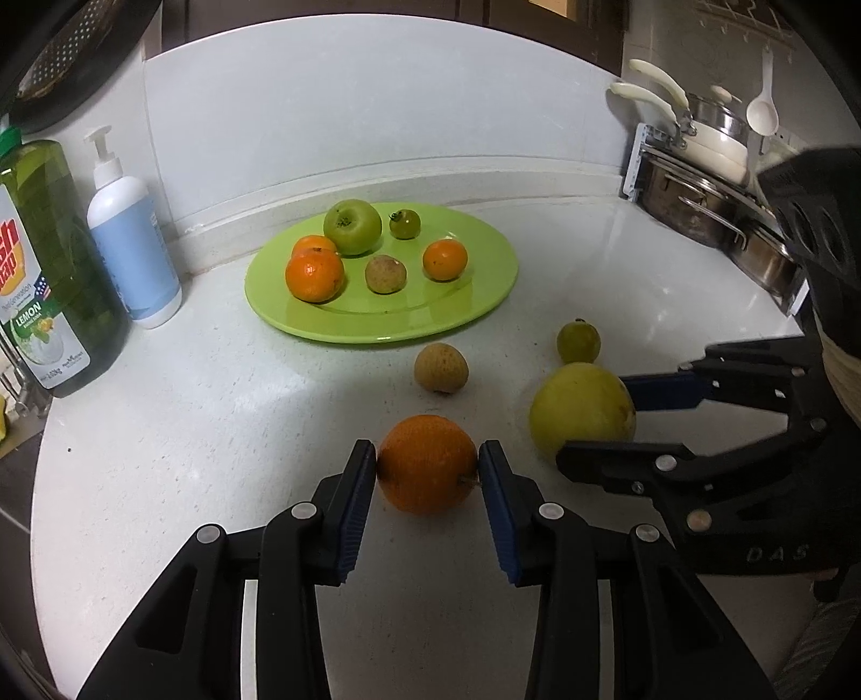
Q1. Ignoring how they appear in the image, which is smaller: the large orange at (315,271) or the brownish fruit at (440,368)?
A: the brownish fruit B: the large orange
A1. A

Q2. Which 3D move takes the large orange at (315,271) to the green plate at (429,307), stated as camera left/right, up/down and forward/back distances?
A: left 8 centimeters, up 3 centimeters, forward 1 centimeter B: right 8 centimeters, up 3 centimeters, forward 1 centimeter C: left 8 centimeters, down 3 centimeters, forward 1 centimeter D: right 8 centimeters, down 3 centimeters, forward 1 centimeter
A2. D

